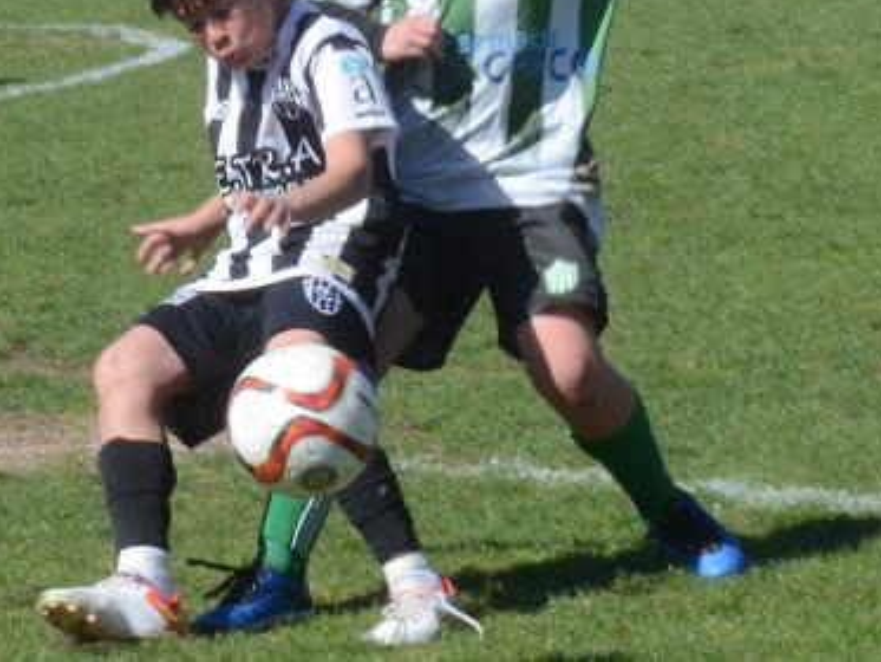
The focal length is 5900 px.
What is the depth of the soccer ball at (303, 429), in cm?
958.1
